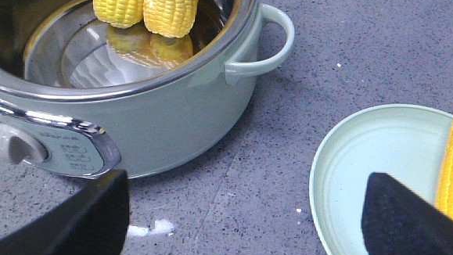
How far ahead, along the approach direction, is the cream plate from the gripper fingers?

Around 232 mm to go.

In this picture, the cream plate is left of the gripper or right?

right

